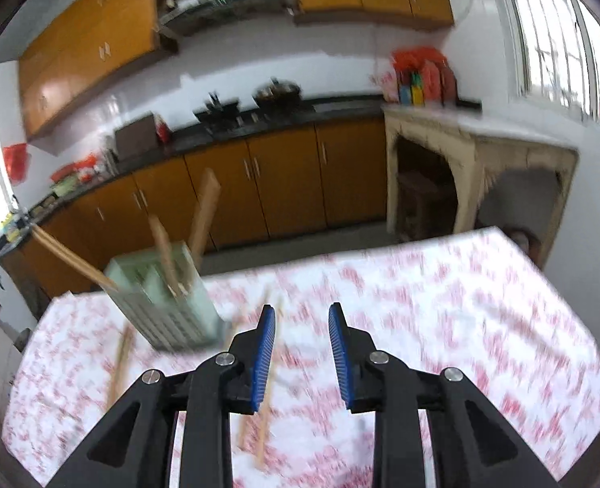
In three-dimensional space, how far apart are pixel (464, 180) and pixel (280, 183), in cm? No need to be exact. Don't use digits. One hundred one centimetres.
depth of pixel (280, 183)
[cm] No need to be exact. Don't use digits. One hundred forty-two centimetres.
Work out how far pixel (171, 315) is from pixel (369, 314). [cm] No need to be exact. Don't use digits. Twenty-seven centimetres.
